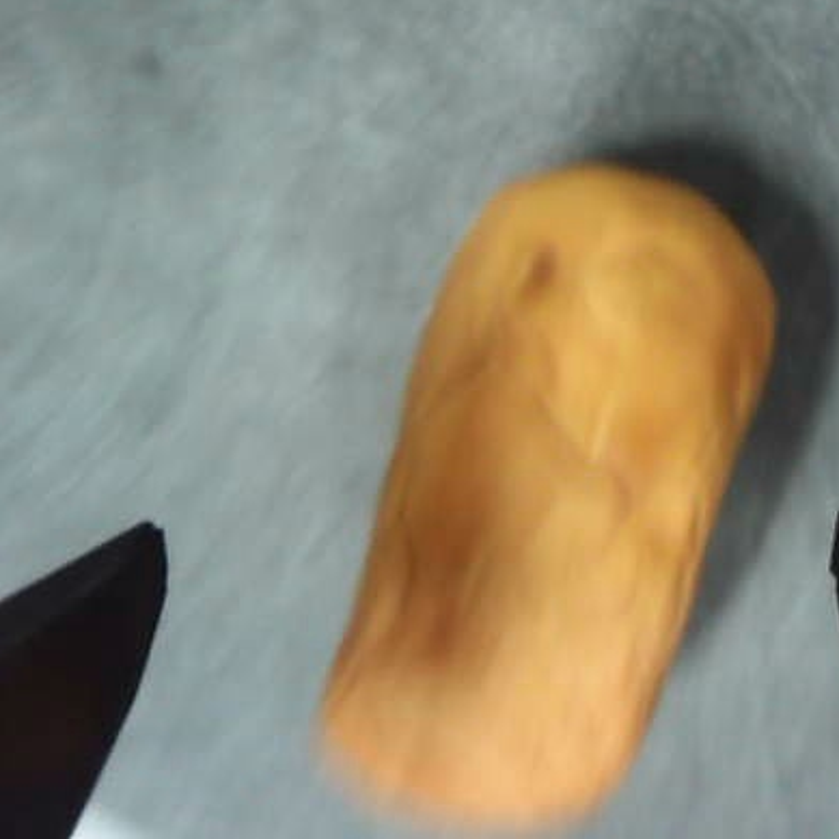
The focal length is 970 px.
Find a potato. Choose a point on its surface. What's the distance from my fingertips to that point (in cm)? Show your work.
Where the fingertips would meet: at (506, 552), depth ≈ 12.3 cm
Potato: at (598, 344), depth ≈ 11.9 cm
Forward = object depth − fingertip depth = 11.9 − 12.3 = -0.4 cm
Right of the fingertips ≈ 1.1 cm
Down from the fingertips ≈ -2.7 cm
Distance = √(forward² + right² + down²) = √((-0.4)² + 1.1² + (-2.7)²) = 2.9 cm
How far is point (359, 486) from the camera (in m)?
0.17
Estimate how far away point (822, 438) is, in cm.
15.5
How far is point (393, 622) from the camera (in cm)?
12.4
